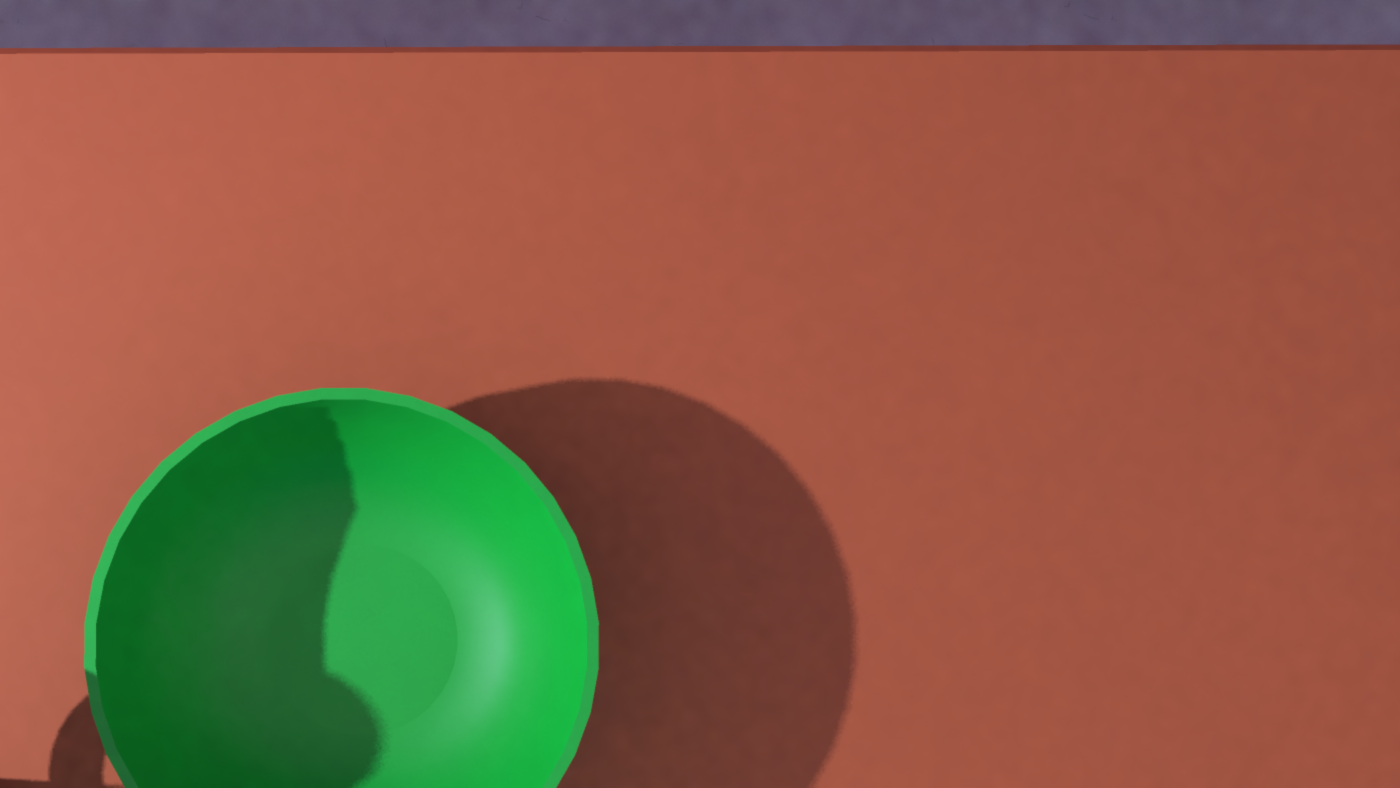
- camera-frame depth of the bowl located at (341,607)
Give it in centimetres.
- 79.7cm
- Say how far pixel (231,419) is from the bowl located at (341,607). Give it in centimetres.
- 7.1cm
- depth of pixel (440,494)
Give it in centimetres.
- 79.1cm
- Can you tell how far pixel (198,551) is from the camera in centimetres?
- 78.6cm
